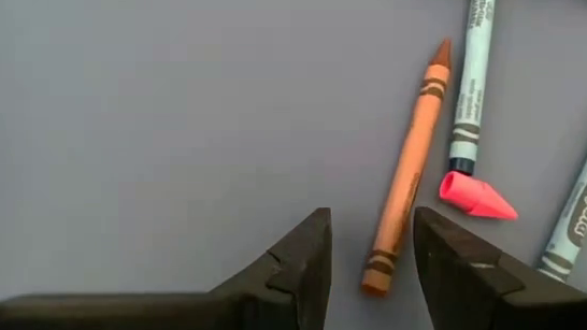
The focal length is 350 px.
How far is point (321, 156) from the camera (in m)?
0.12
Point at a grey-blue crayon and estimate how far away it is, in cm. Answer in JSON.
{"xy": [572, 227], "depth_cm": 11.2}
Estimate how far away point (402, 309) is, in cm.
11.0
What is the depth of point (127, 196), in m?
0.11
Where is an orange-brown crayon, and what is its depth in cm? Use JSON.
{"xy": [378, 270], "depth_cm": 10.5}
